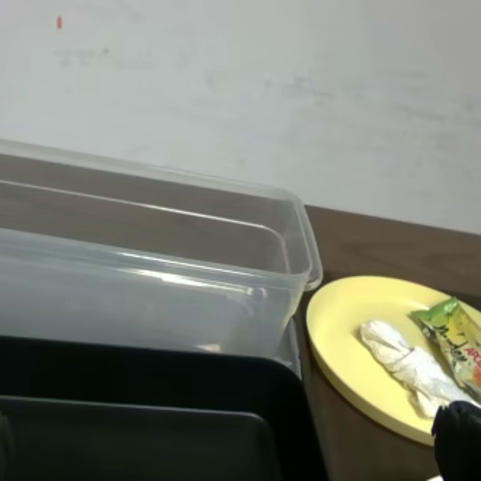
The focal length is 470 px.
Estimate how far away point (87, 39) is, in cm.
52.2
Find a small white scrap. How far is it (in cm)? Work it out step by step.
Pixel: (409, 361)
Endpoints: (411, 400), (439, 365)
Apparent span = √((439 - 411)² + (400 - 365)²) = 45 px
True span ≈ 3.3 cm
Distance = focal length × true span / apparent span = 470 × 3.3 / 45 = 34.5 cm
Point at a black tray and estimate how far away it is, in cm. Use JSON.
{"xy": [166, 436], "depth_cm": 28.2}
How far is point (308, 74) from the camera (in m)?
0.534
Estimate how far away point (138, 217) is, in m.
0.394
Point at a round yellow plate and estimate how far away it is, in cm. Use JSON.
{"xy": [359, 298], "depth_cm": 42.3}
